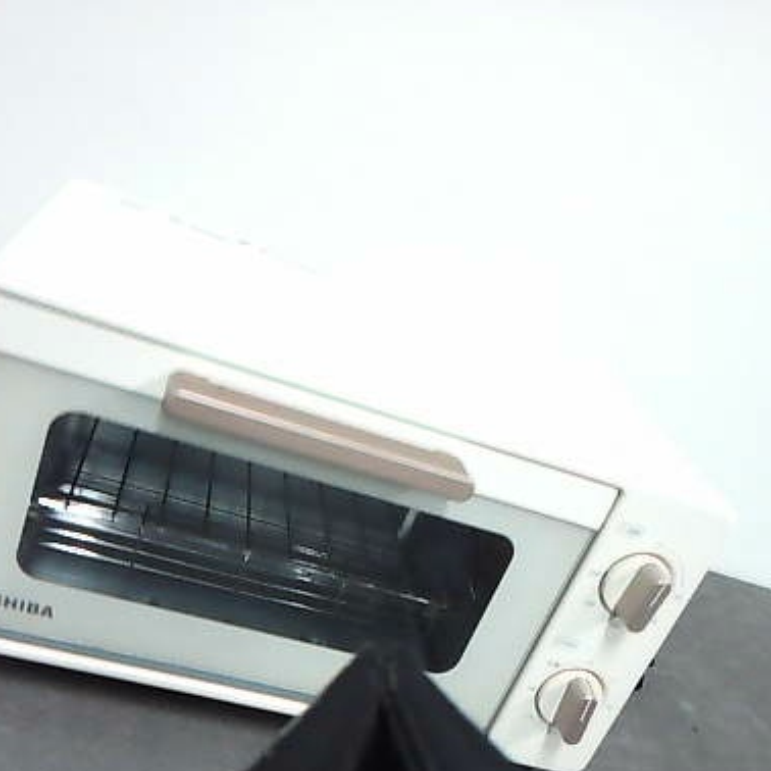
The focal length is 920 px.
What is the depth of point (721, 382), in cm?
87.5
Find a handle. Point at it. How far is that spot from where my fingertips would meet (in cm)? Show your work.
Where the fingertips would meet: pixel (388, 713), depth ≈ 12.3 cm
Handle: pixel (194, 398), depth ≈ 36.8 cm
Ahead = object depth − fingertip depth = 36.8 − 12.3 = 24.5 cm
Right of the fingertips ≈ -7.5 cm
Down from the fingertips ≈ -6.6 cm
Distance = √(ahead² + right² + down²) = √(24.5² + (-7.5)² + (-6.6)²) = 26.5 cm
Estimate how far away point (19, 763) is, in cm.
42.4
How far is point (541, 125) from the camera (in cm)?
75.2
